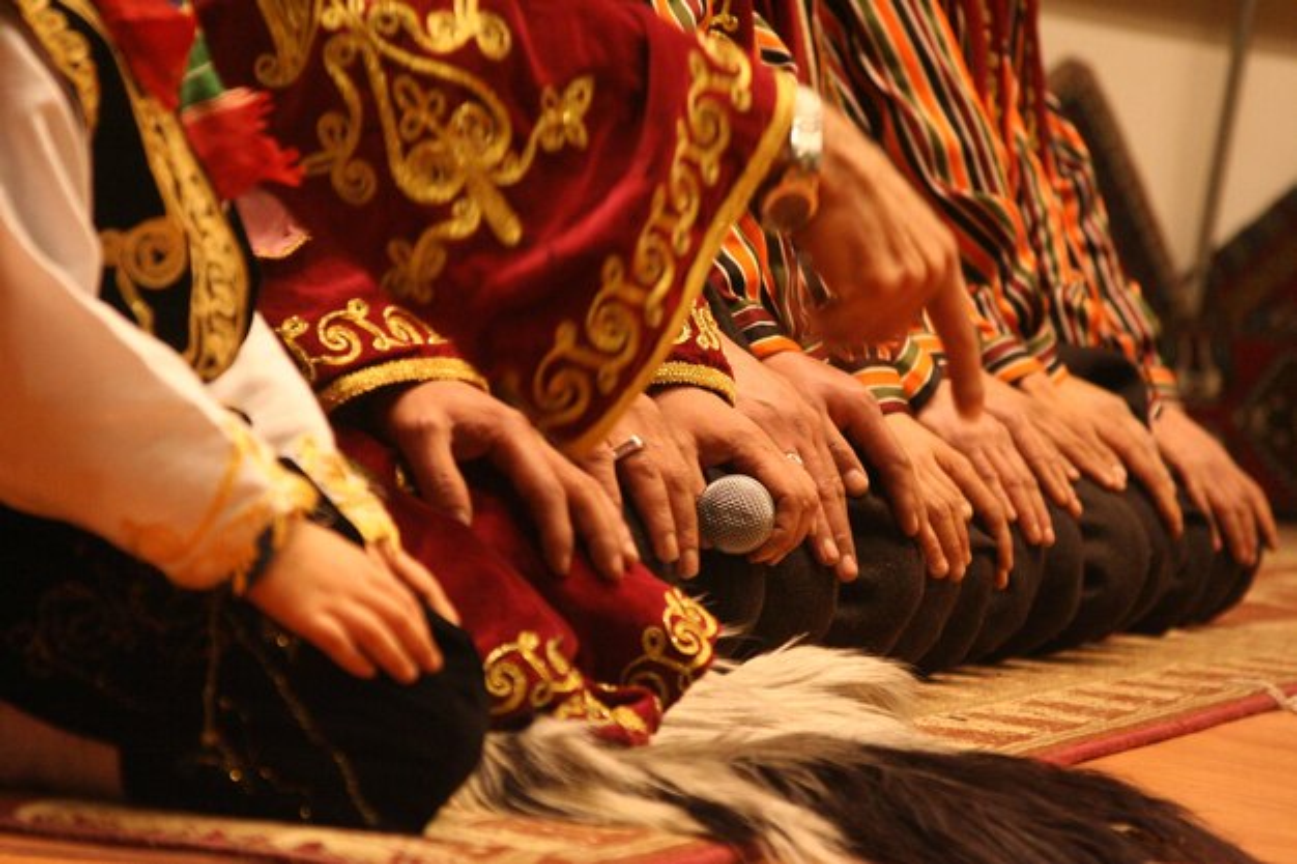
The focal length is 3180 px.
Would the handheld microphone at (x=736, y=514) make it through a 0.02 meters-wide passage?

No.

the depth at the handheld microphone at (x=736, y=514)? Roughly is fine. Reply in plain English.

Roughly 2.0 meters.

